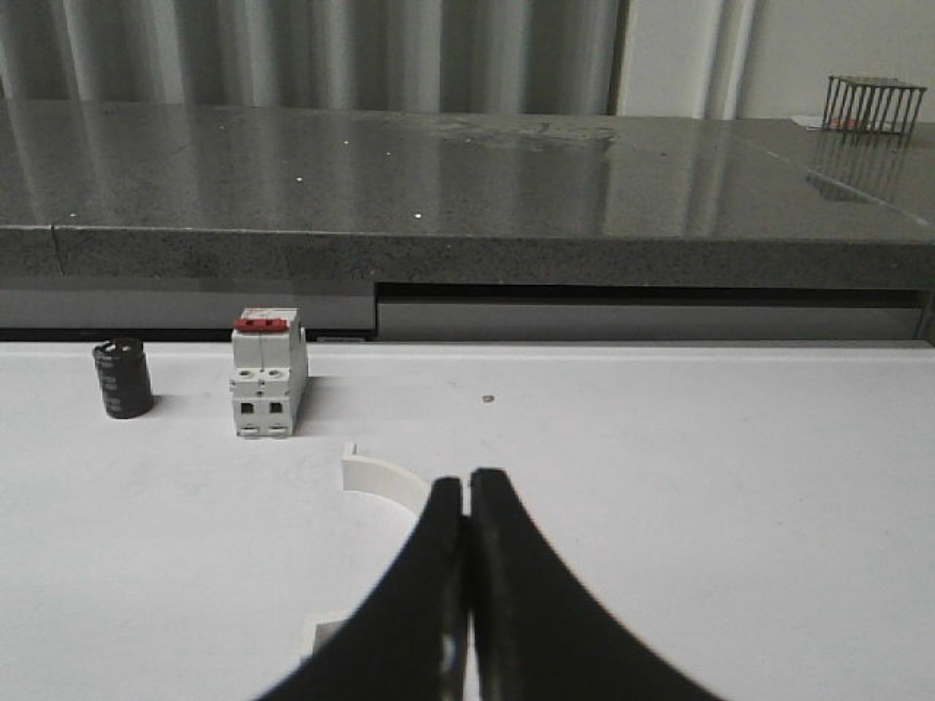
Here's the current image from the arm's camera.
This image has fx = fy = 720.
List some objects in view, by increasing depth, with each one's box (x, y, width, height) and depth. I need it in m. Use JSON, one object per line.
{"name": "white curved plastic part", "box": [342, 443, 88, 73], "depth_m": 0.405}
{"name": "white box with red top", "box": [229, 308, 79, 130], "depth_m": 0.445}
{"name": "black cylinder", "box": [94, 339, 59, 80], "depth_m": 0.464}

